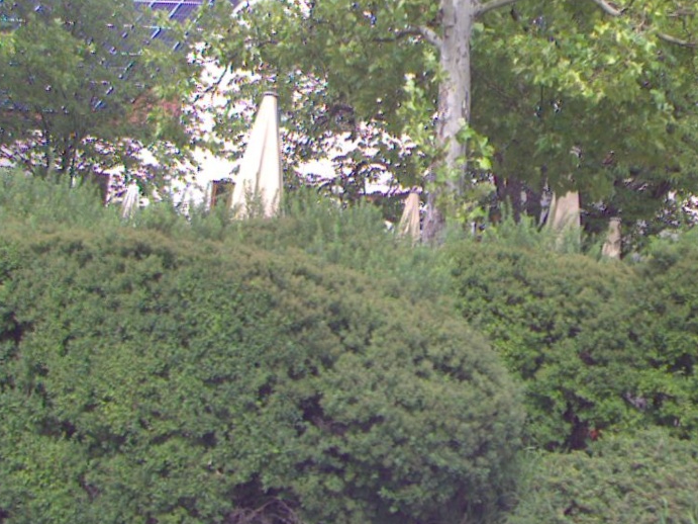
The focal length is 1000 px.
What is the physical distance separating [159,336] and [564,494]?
180 centimetres

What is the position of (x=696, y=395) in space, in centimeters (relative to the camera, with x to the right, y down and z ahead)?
(168, 61, 469)

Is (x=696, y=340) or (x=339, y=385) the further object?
(x=696, y=340)

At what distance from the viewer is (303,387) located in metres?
3.52

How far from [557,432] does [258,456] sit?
222cm

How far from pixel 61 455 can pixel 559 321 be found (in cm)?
270

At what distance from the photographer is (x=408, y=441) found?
3502 mm

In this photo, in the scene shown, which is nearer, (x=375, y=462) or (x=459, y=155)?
(x=375, y=462)

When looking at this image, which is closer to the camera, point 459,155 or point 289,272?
point 289,272

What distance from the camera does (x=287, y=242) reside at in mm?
4724

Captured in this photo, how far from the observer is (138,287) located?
393 cm

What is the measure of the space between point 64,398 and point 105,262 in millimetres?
560

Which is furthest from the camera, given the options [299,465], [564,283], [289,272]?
[564,283]

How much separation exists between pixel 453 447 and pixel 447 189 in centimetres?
572

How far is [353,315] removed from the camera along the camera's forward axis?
12.3ft

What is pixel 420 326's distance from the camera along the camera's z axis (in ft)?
12.6

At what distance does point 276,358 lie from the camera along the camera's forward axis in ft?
11.6

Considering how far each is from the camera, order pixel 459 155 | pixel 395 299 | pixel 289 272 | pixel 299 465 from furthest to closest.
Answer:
pixel 459 155
pixel 395 299
pixel 289 272
pixel 299 465

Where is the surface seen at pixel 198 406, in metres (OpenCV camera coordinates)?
(-0.55, 0.51, 3.65)

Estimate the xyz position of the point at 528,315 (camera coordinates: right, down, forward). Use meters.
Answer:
(0.99, 0.28, 5.42)

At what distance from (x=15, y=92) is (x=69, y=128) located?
1487 mm

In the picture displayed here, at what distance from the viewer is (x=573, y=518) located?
4052 mm

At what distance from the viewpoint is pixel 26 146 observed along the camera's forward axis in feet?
81.3
